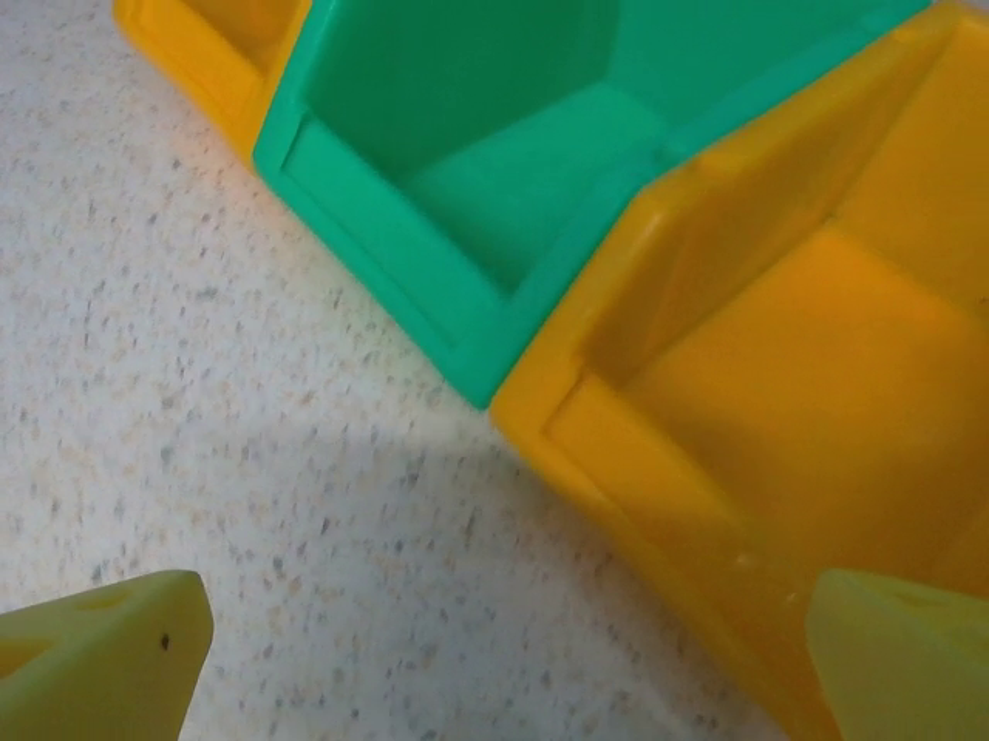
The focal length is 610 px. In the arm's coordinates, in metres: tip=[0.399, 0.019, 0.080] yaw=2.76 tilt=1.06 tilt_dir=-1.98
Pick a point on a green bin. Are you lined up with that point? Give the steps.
Green bin: at (464, 139)
Spot straight below the gripper: (490, 674)
Offset right in the picture ≈ -0.012 m
Offset up in the picture ≈ 0.193 m
Picture right, in the arm's axes = (cos(yaw), sin(yaw)) = (cos(2.76), sin(2.76)) = (-0.928, 0.372)
Picture up, in the arm's axes = (-sin(yaw), cos(yaw)) = (-0.372, -0.928)
Move = offset right × picture right + offset up × picture up = -0.012 × (-0.928, 0.372) + 0.193 × (-0.372, -0.928) = (-0.061, -0.184) m
Target = tip + move = (0.399, 0.019) + (-0.061, -0.184) = (0.338, -0.165) m
Distance to move = √((-0.061)² + (-0.184)²) = 0.194 m
Lined up (within 0.02 m)? 0.194 ≥ 0.02, so no
